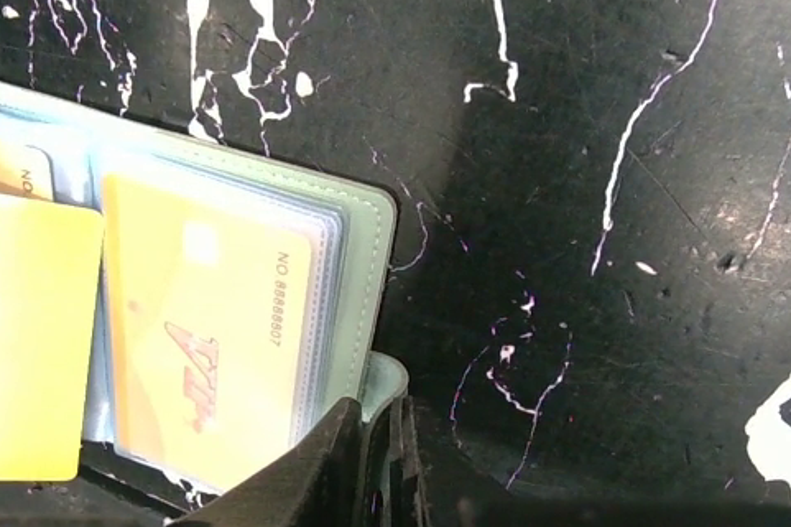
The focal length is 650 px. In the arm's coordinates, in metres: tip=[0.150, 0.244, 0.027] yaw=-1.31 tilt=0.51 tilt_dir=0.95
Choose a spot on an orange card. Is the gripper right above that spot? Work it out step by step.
Orange card: pixel (206, 280)
Going straight down, the gripper lands at: (390, 384)
Offset right in the picture ≈ -0.044 m
Offset up in the picture ≈ 0.023 m
Picture right, in the arm's axes = (cos(yaw), sin(yaw)) = (cos(-1.31), sin(-1.31)) = (0.258, -0.966)
Picture up, in the arm's axes = (-sin(yaw), cos(yaw)) = (0.966, 0.258)
Move = offset right × picture right + offset up × picture up = -0.044 × (0.258, -0.966) + 0.023 × (0.966, 0.258) = (0.011, 0.048) m
Target = tip + move = (0.150, 0.244) + (0.011, 0.048) = (0.161, 0.292) m
Distance to move = √(0.011² + 0.048²) = 0.049 m
Lined up (within 0.02 m)? 0.049 ≥ 0.02, so no
